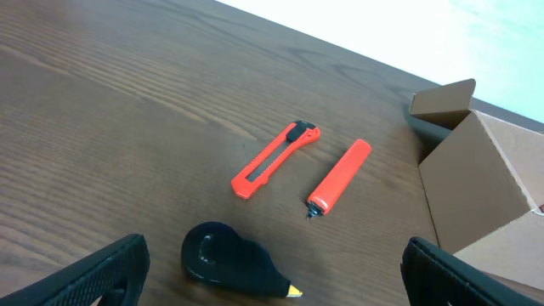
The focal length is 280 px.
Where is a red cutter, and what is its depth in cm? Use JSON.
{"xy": [301, 133], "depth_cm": 32.6}
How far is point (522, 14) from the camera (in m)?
0.482
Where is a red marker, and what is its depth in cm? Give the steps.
Pixel: (324, 196)
Endpoints: (328, 173), (345, 187)
Apparent span = √((345 − 328)² + (187 − 173)²) = 22 px
Physical span ≈ 2.1 cm
Depth = focal length × physical span ÷ apparent span = 280 × 2.1 ÷ 22 = 26.7 cm
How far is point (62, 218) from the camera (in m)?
0.207
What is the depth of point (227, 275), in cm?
19.9
